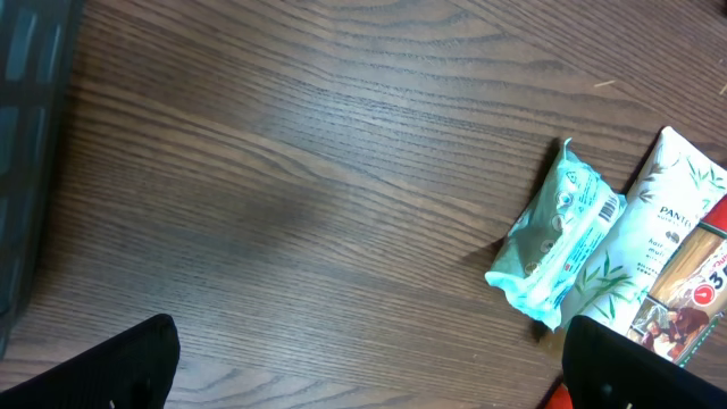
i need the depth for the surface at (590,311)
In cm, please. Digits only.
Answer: 28.3
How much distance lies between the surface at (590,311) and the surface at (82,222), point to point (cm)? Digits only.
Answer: 35.7
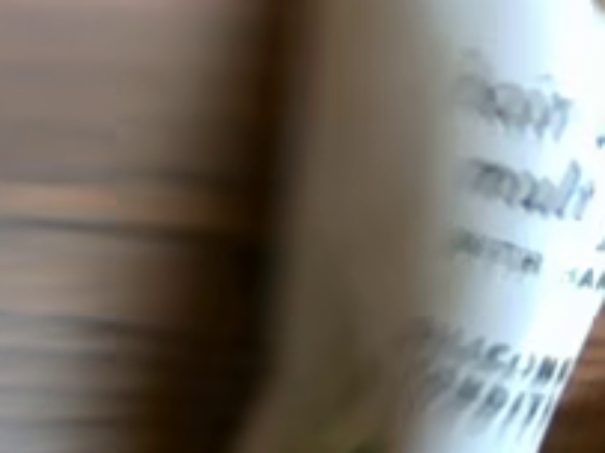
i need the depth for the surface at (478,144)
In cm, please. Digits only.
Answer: 10.8
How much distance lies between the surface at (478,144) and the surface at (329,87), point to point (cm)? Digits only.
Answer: 1.9
